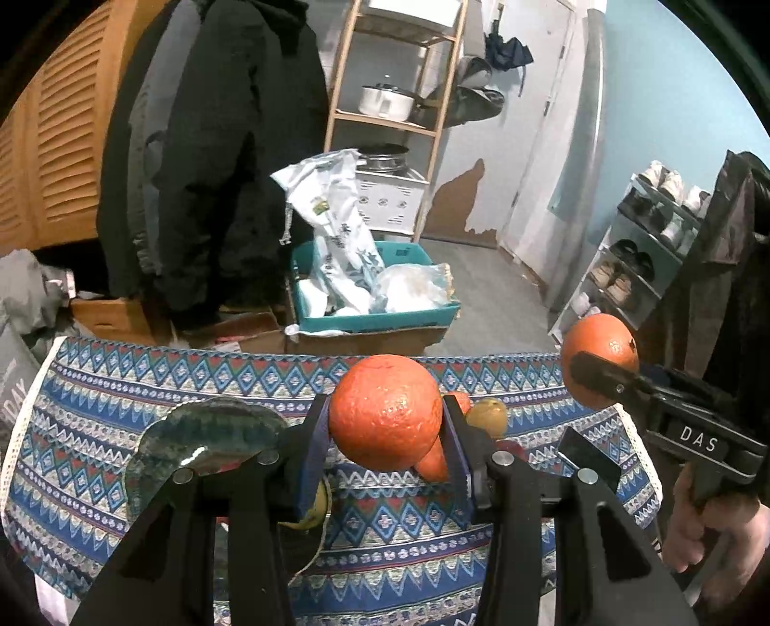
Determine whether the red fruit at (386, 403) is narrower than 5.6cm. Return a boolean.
True
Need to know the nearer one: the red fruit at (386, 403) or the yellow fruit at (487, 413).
red fruit
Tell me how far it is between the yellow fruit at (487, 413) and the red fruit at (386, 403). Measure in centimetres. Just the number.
30.3
